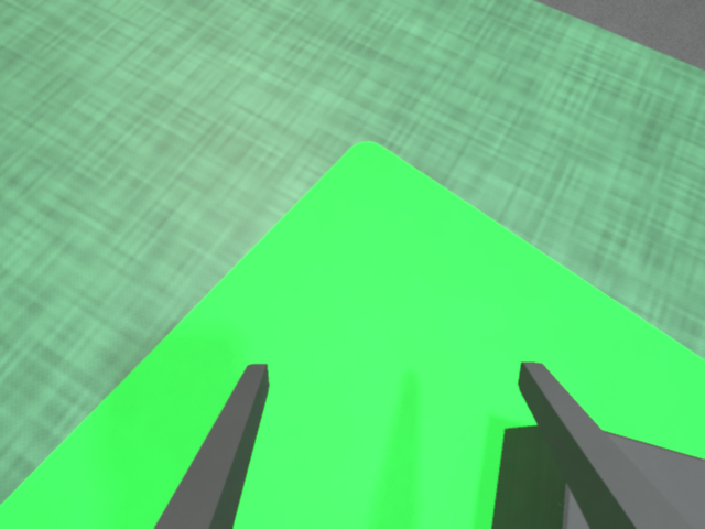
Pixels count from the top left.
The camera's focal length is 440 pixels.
1. Which is at a greater distance from the camera, the spot at pixel (346, 246) or the block seen at (550, 498)?
the spot at pixel (346, 246)
2. Which is at a greater distance from the camera, the spot at pixel (257, 166) or the spot at pixel (636, 378)?
the spot at pixel (257, 166)
3. Which is at a greater distance from the camera, the spot at pixel (241, 53) or the spot at pixel (166, 229)?
the spot at pixel (241, 53)
4. Q: distance between the spot at pixel (295, 262) and the block seen at (550, 498) (centimetres)?
14.7 cm
5. In this picture, how far from the camera is the spot at pixel (295, 262) (centimetres)?
22.8 cm
6. From the camera's point of view, is the spot at pixel (340, 333) more than 50 cm away?
no
